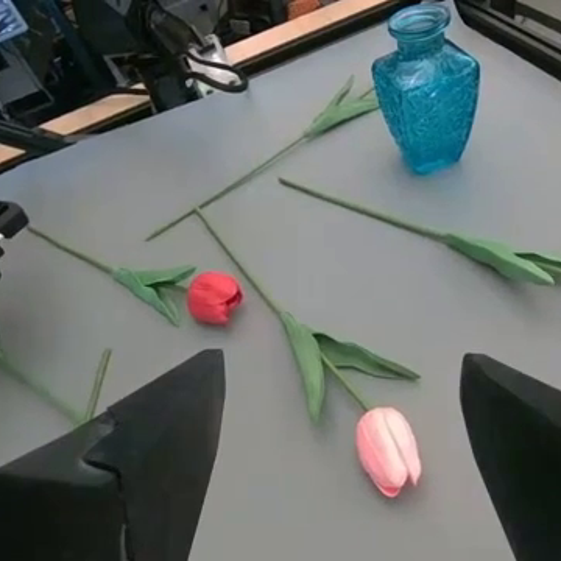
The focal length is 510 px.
The distance from the fingertips to the green flower stem @ x=309, y=192 is 376 millimetres.
From the end effector fingertips to the thin stem @ x=264, y=295 it is 291 millimetres.
Measured at the fingertips, my distance to the leaf @ x=299, y=334 is 241 millimetres.
The gripper-frame move from the fingertips to the blue vase is 85 millimetres to the right, 69 millimetres up and 312 millimetres forward.
